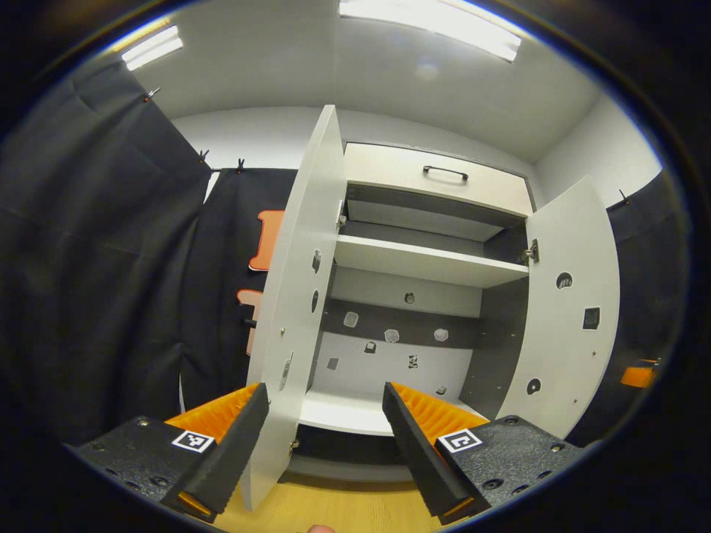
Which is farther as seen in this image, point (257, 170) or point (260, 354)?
point (257, 170)

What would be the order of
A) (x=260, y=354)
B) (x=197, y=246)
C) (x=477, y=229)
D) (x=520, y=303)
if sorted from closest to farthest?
(x=260, y=354)
(x=520, y=303)
(x=477, y=229)
(x=197, y=246)

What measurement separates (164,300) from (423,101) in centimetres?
240.9

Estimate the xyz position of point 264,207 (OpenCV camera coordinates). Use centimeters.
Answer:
(-40.8, -30.8, 99.3)

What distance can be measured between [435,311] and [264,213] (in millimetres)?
832

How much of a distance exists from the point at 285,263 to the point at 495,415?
2.028ft

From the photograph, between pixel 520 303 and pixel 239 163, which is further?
pixel 239 163

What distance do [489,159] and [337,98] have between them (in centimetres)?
157.2

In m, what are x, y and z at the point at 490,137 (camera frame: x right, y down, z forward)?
(1.389, -1.433, 1.735)

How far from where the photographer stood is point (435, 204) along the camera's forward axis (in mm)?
546

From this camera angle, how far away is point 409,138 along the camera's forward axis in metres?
1.76

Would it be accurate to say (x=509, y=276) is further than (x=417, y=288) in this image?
No

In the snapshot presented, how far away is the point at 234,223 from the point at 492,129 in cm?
237.5

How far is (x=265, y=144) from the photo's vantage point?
5.284 ft

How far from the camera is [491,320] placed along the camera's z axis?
610 mm

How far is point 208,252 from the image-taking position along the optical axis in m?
0.89

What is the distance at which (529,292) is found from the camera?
0.44 metres

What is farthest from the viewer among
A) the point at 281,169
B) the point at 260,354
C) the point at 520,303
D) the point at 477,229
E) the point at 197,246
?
the point at 281,169

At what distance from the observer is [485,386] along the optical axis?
0.51 meters

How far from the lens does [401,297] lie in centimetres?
72.7

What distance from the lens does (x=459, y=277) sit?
61.9 centimetres

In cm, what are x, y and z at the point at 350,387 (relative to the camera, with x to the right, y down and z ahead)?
(-0.5, 43.6, 66.4)

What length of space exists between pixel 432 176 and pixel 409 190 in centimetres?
7.7
